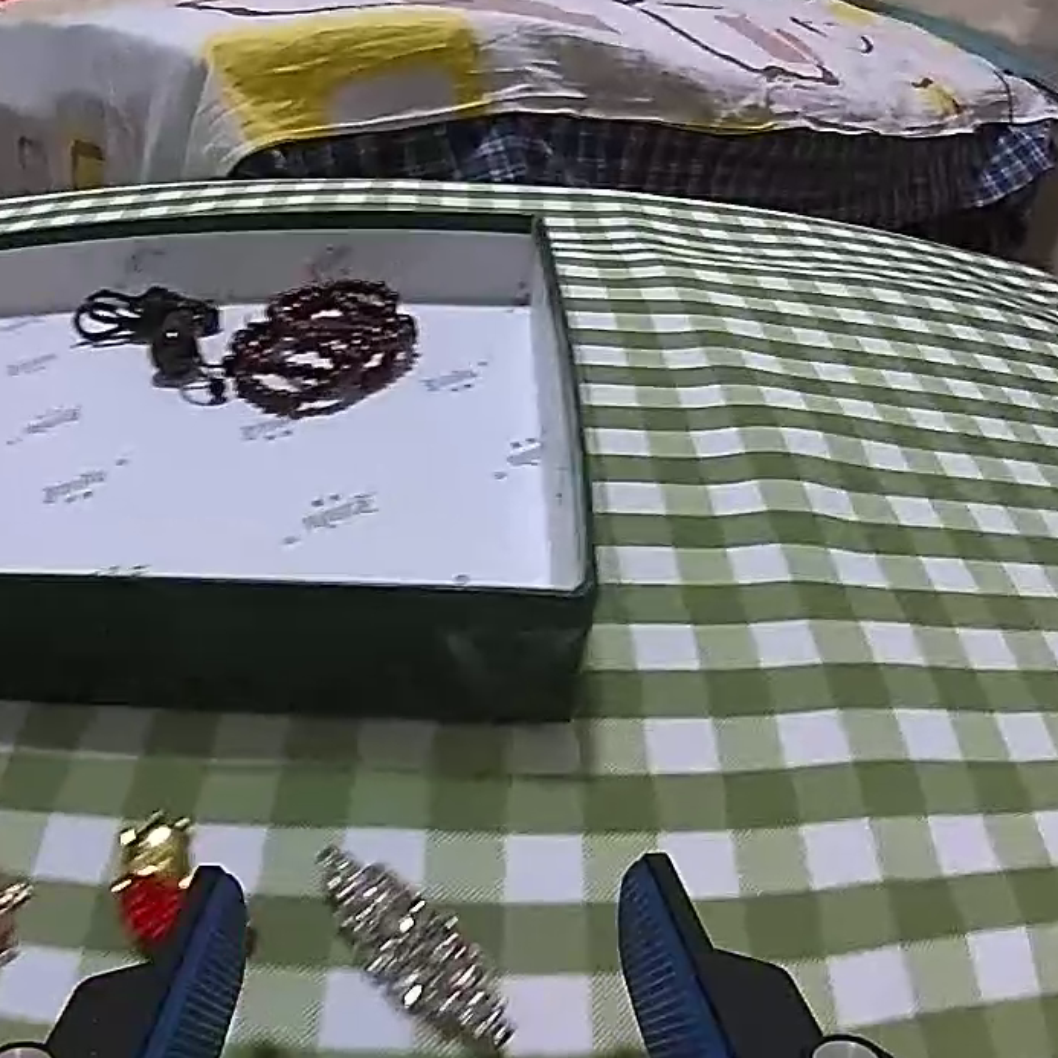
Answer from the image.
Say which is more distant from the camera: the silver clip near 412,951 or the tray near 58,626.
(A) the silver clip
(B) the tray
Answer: (B) the tray
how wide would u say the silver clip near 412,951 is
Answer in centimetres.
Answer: 1.7 cm
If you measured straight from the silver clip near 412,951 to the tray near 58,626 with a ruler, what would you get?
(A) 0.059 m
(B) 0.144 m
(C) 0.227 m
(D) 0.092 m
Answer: (D) 0.092 m
